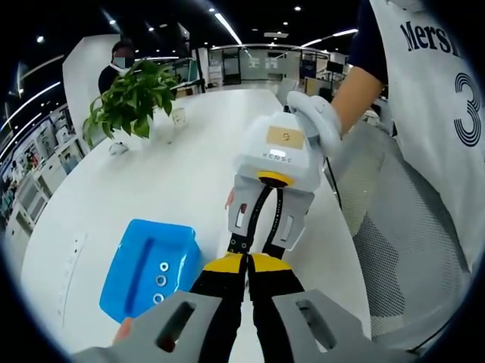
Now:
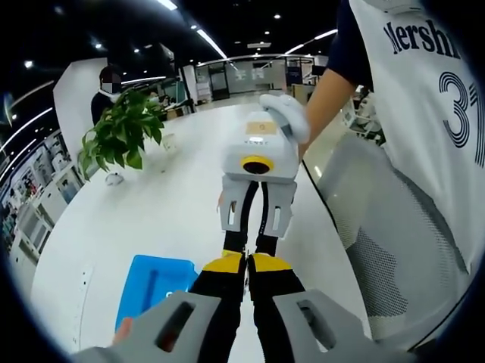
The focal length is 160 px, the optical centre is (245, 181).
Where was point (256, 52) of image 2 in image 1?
[272, 41]
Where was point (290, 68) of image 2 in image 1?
[305, 61]
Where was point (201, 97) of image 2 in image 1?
[212, 81]
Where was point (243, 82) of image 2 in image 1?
[256, 69]
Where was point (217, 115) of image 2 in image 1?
[228, 96]
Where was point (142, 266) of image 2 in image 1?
[139, 231]
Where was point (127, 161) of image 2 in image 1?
[134, 129]
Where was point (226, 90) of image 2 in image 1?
[238, 76]
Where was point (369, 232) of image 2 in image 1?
[375, 220]
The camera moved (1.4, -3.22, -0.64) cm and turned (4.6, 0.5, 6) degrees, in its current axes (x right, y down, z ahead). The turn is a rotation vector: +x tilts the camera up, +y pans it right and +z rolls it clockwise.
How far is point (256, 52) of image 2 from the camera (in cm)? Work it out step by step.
In image 1: (272, 41)
Lens distortion: too large to triangulate
Depth by eye ~ 454.3 cm
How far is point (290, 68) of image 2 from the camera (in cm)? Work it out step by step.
In image 1: (305, 61)
Lens distortion: too large to triangulate
Depth by eye ~ 459.3 cm
